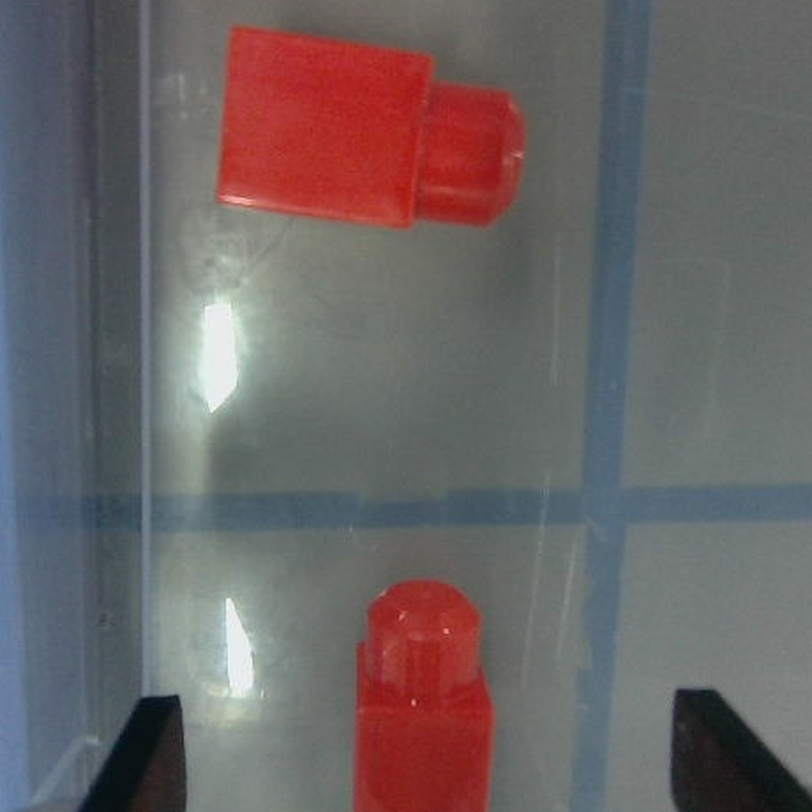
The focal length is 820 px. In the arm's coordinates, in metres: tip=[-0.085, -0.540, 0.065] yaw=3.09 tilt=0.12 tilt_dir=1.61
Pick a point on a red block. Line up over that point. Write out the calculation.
Red block: pixel (424, 715)
Going straight down, the gripper lands at: (407, 611)
Offset right in the image ≈ 0.003 m
Offset up in the image ≈ -0.021 m
Image right, in the arm's axes = (cos(yaw), sin(yaw)) = (cos(3.09), sin(3.09)) = (-0.999, 0.052)
Image up, in the arm's axes = (-sin(yaw), cos(yaw)) = (-0.052, -0.999)
Move = offset right * image right + offset up * image up = 0.003 * (-0.999, 0.052) + (-0.021) * (-0.052, -0.999) = (-0.002, 0.021) m
Goal = tip + move = (-0.085, -0.540) + (-0.002, 0.021) = (-0.087, -0.519) m
Length of the move = sqrt((-0.002)^2 + 0.021^2) = 0.021 m
Lined up to begin with (within 0.02 m)? 0.021 >= 0.02, so no
